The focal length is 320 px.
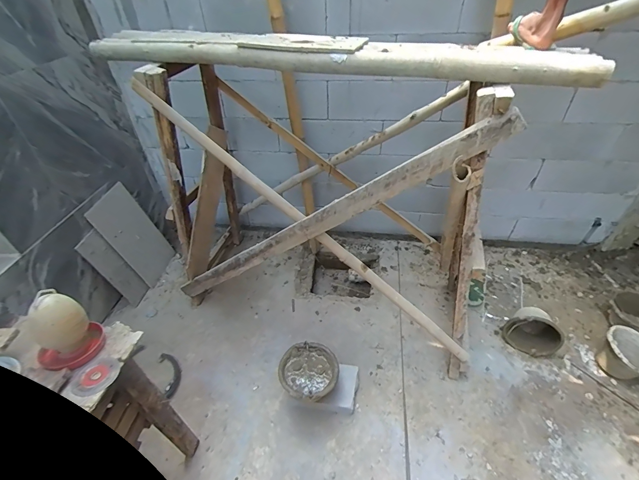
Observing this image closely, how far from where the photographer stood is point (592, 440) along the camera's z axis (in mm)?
1407

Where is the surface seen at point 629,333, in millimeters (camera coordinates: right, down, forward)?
(1553, 469, 1630)

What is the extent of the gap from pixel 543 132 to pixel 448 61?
121.7 cm

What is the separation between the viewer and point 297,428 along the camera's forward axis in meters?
1.462

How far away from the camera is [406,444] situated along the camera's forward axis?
1.404 metres

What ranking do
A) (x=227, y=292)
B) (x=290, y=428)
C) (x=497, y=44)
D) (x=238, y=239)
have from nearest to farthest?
(x=497, y=44) < (x=290, y=428) < (x=227, y=292) < (x=238, y=239)

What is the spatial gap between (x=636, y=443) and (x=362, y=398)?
3.897 ft

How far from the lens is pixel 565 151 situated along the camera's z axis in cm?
183.4

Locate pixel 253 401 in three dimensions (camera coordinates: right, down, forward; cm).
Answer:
(-31.9, 77.5, 155.7)

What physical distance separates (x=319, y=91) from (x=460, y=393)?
1.677 meters

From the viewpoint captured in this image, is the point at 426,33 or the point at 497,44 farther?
the point at 426,33

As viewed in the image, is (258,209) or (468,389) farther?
(258,209)

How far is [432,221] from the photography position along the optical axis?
7.137ft

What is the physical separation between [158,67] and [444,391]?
1863 millimetres

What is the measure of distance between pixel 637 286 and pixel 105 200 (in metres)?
3.151

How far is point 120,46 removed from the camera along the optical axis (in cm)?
125.6

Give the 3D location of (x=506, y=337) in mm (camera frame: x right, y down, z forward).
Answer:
(1011, 529, 1754)

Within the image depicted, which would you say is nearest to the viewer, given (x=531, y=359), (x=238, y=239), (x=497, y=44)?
(x=497, y=44)

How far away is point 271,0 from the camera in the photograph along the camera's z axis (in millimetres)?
1318

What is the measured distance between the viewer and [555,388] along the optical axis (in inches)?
61.42

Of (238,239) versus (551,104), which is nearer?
(551,104)

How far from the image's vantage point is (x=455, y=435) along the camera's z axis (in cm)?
143.8

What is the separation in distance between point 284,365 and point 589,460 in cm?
133.1
